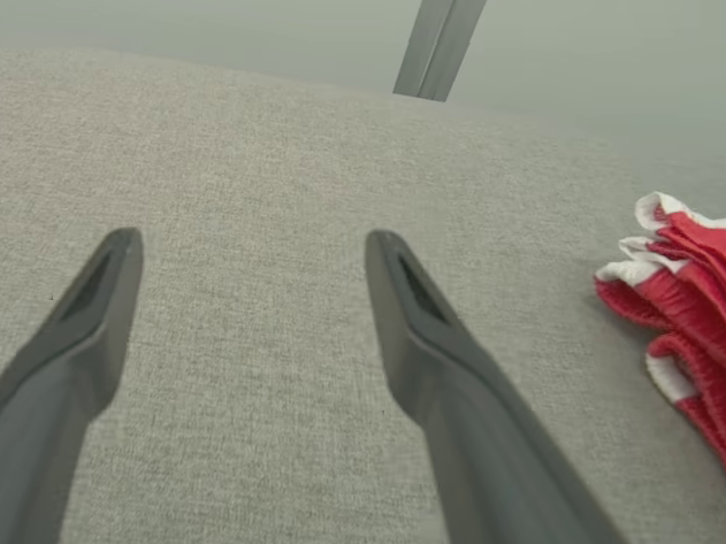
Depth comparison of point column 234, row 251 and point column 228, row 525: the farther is point column 234, row 251.
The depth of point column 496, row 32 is 73.0 centimeters.
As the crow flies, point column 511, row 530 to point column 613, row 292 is 23.7 centimeters.
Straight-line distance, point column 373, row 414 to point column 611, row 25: 70.8 centimeters.
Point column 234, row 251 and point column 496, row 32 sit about 60.6 centimeters from each other.
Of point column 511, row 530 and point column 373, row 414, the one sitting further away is point column 373, row 414.
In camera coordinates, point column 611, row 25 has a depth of 74.3 centimeters.
